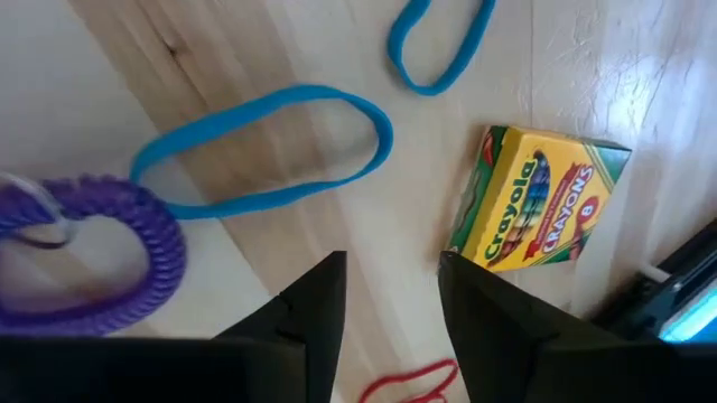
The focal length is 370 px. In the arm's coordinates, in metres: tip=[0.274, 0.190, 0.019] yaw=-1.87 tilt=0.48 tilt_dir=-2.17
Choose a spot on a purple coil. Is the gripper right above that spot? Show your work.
Purple coil: at (95, 258)
Where the gripper would land: (346, 213)
Offset right in the image ≈ -0.076 m
Offset up in the image ≈ 0.009 m (measured in the arm's xy plane; from this camera angle, the point appears below the landing spot)
Image right, in the arm's axes = (cos(yaw), sin(yaw)) = (cos(-1.87), sin(-1.87)) = (-0.295, -0.956)
Image up, in the arm's axes = (-sin(yaw), cos(yaw)) = (0.956, -0.295)
Move = offset right × image right + offset up × image up = -0.076 × (-0.295, -0.956) + 0.009 × (0.956, -0.295) = (0.031, 0.070) m
Target = tip + move = (0.274, 0.190) + (0.031, 0.070) = (0.305, 0.260) m
Length of the move = √(0.031² + 0.070²) = 0.077 m
Lined up (within 0.02 m)? 0.077 ≥ 0.02, so no
